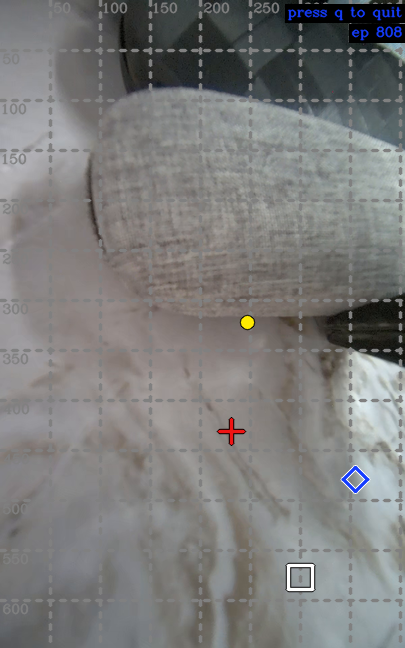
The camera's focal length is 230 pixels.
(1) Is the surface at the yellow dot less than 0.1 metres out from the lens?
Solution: yes
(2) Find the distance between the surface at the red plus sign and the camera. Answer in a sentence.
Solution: The distance between the lens and the surface at the red plus sign is 0.068 metres.
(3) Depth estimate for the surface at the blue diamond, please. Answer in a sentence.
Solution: The distance from the camera to the surface at the blue diamond is 0.077 metres.
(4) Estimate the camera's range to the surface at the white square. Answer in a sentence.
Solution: From where the picture was taken, the surface at the white square is about 0.064 metres away.
